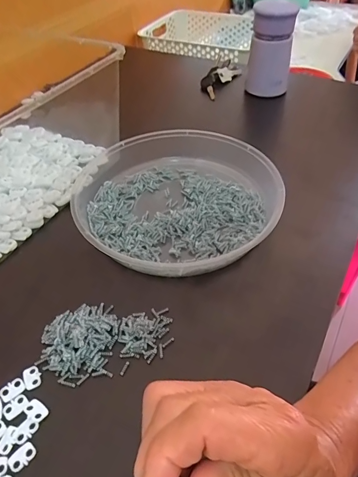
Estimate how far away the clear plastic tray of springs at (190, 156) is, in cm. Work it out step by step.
Endpoints: (69, 201), (285, 201)
Physical size ≈ 25.7 cm
Size in the image = 285 − 69 = 216 px
Focal length ≈ 360 px
Depth = focal length × physical size / size in the image = 360 × 25.7 / 216 = 42.8 cm
